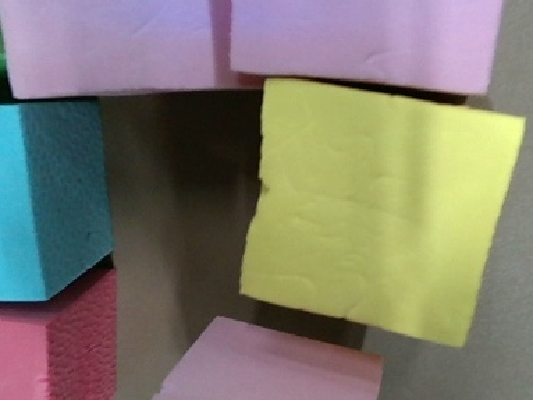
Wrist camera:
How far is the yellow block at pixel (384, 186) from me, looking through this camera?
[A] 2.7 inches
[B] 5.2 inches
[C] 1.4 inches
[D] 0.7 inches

B

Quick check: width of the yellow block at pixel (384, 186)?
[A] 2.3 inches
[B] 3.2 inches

A

